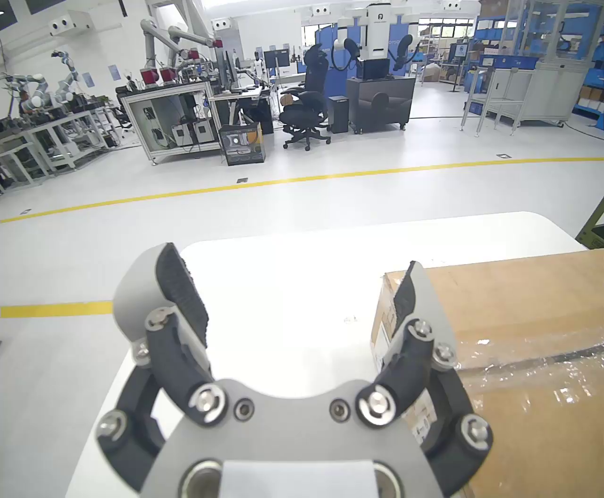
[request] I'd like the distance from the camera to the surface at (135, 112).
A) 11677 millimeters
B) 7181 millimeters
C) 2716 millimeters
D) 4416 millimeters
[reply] C)
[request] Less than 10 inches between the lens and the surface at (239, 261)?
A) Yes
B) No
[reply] B)
